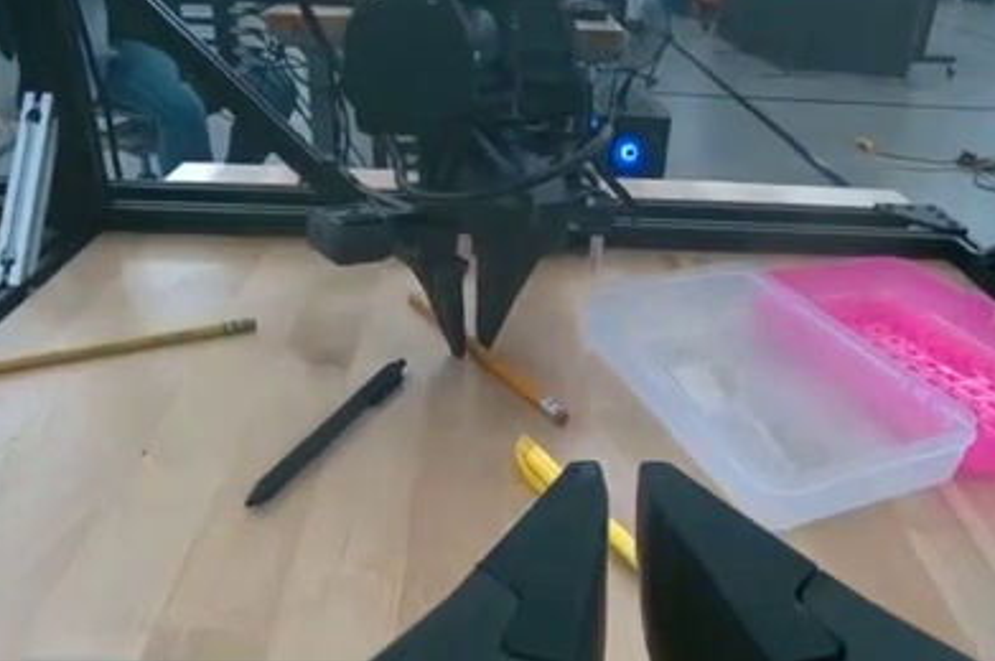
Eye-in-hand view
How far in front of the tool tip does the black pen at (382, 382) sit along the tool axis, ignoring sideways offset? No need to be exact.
approx. 34 cm
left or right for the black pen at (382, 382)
left
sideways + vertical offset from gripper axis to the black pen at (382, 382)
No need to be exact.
left 11 cm, down 12 cm
